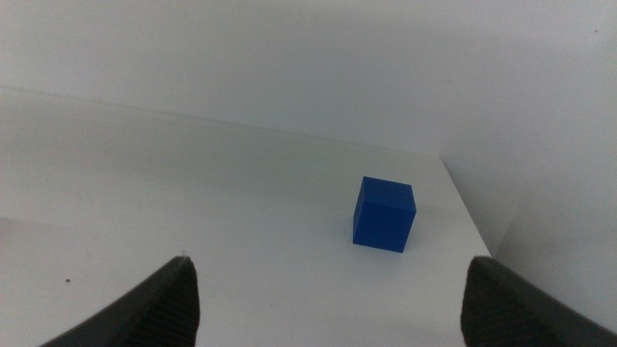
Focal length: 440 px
the blue cube ahead of fingertips along the tool axis: 262 mm
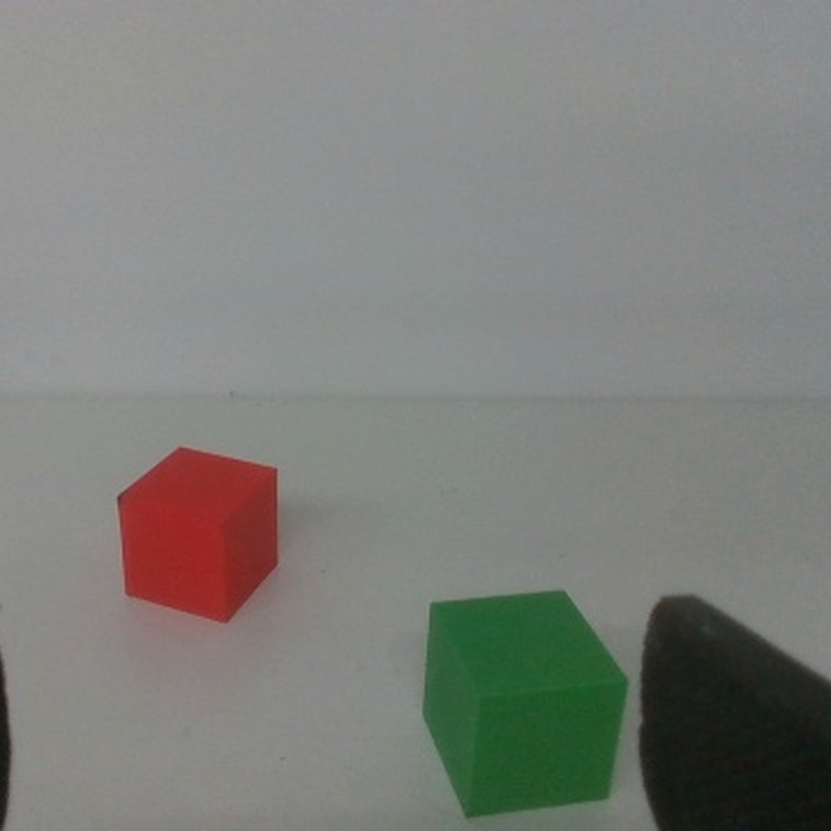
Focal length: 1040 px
the green cube ahead of fingertips along the tool axis: 187 mm
